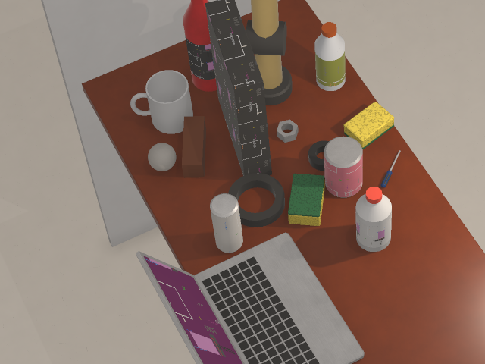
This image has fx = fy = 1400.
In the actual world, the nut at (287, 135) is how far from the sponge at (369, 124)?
~0.17 m.
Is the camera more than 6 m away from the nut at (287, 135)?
No.
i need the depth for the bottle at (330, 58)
~2.81 m.
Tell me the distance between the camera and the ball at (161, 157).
~2.77 m.
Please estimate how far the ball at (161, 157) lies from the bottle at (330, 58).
~0.39 m.
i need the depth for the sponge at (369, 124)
~2.80 m.
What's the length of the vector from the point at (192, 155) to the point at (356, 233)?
~0.37 m.
